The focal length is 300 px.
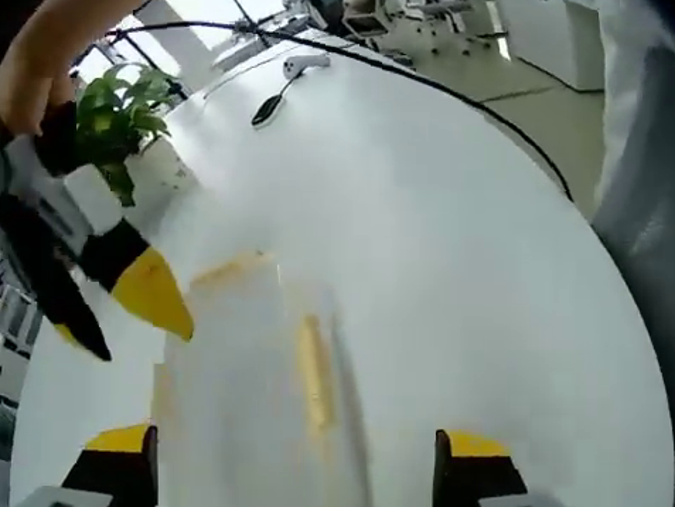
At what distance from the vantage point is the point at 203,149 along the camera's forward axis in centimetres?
64.2

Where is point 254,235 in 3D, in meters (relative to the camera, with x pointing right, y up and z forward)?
(-0.095, 0.021, 0.336)

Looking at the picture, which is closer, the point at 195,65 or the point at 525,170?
the point at 525,170

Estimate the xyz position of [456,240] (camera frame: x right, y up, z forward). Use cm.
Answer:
(9.8, 1.3, 23.3)

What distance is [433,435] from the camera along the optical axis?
0.151 metres

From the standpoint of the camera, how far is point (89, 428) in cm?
24.6

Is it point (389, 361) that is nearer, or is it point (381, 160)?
point (389, 361)

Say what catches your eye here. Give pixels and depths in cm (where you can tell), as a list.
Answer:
- clear container (246, 409)
- white round table (487, 254): 21.4 cm

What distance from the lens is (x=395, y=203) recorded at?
0.926 ft

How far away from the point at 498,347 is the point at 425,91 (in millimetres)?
399

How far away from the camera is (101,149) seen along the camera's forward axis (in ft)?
1.200

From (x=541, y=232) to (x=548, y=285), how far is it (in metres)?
0.049

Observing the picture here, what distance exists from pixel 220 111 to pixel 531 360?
1.009 metres

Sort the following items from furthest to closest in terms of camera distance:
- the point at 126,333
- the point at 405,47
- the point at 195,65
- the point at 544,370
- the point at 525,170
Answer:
the point at 195,65, the point at 405,47, the point at 126,333, the point at 525,170, the point at 544,370

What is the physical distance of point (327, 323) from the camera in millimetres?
229

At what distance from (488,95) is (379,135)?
2067mm

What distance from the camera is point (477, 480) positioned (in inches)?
2.48

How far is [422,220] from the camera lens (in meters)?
0.258
